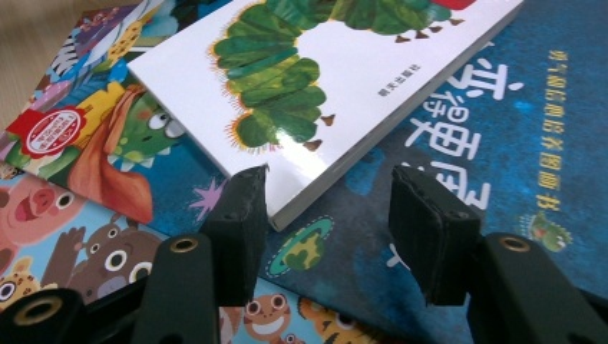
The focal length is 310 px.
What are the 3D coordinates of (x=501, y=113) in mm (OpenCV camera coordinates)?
(88, -26, 138)

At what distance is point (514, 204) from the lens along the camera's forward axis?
0.116 m

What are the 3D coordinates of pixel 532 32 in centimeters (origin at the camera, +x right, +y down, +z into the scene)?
(12.0, -7.3, 16.1)

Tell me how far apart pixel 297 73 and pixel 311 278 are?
0.091 meters

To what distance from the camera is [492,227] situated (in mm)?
113

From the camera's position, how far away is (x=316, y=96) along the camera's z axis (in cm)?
13.7

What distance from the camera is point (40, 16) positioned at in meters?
0.306

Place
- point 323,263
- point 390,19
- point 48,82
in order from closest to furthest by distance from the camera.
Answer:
1. point 323,263
2. point 390,19
3. point 48,82

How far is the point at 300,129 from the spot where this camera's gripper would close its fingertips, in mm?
31

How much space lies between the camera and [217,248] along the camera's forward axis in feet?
0.226

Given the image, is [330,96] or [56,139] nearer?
[330,96]

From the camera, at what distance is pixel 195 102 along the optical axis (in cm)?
14.5

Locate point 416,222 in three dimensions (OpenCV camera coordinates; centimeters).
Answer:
(2.8, 1.3, 7.7)

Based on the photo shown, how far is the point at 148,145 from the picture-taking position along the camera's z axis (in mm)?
157

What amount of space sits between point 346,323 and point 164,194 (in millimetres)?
94

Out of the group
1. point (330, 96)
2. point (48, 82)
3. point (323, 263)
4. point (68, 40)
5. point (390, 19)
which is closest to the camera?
point (323, 263)

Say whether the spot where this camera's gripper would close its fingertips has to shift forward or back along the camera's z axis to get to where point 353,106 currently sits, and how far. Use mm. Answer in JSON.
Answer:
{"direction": "forward", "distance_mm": 19}

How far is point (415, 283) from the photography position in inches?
4.21

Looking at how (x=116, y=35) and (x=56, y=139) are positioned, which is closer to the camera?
(x=56, y=139)

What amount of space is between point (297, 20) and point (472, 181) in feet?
0.394

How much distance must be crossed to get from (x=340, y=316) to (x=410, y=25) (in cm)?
14.0

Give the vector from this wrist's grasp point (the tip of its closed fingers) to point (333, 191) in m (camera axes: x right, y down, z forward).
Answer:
(0.004, 0.002, 0.017)

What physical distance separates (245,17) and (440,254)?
0.164 meters

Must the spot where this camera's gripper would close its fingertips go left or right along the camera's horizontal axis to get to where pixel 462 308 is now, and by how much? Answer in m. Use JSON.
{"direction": "right", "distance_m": 0.042}

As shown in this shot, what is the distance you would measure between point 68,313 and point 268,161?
8.1 centimetres

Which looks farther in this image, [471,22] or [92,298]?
[471,22]

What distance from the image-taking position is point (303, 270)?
11.4cm
